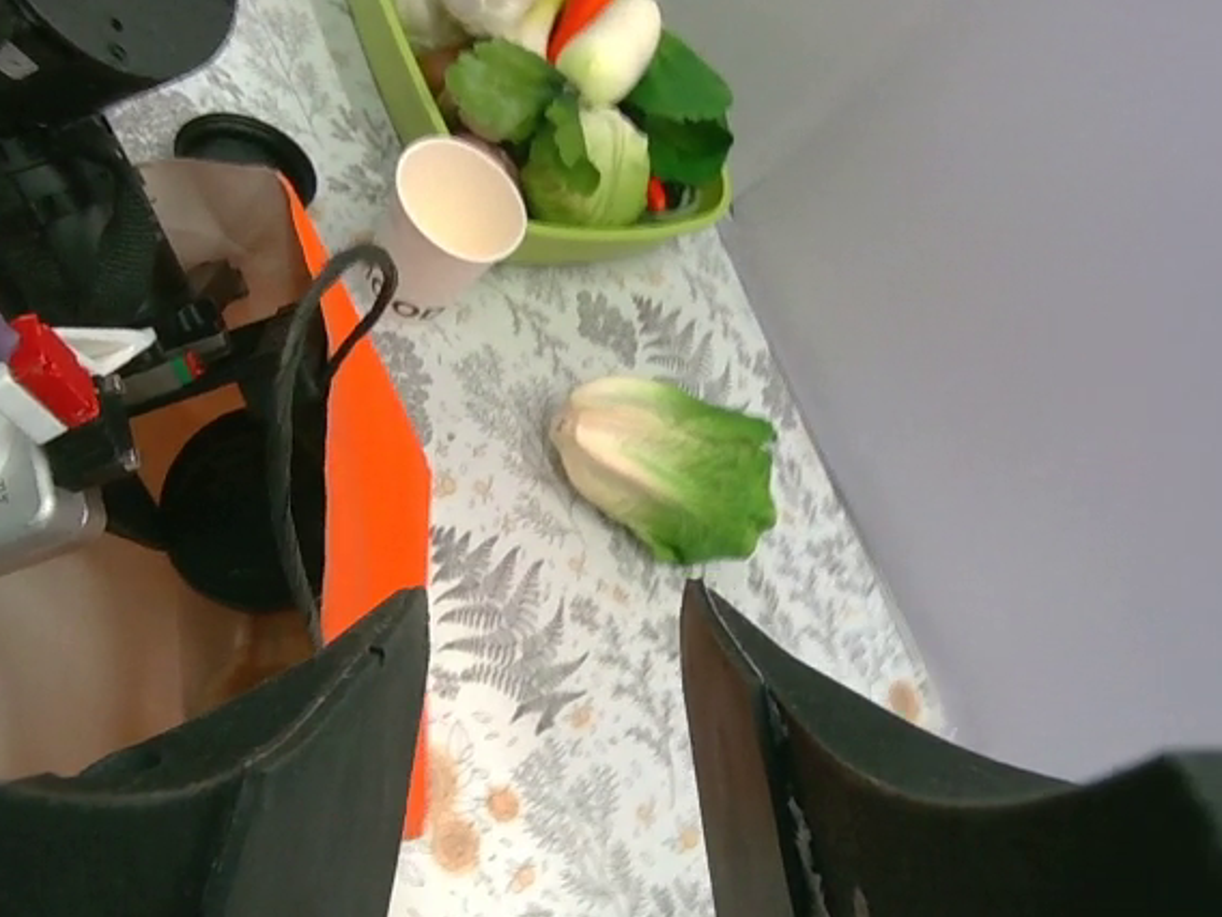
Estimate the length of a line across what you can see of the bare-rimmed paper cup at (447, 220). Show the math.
Physical size ≈ 9.3 cm
Opposite edges: (417, 139), (472, 285)
Apparent size = √((472 − 417)² + (285 − 139)²) = 156 px
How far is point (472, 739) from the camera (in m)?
0.534
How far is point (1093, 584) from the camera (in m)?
0.653
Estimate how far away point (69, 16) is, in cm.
17.0
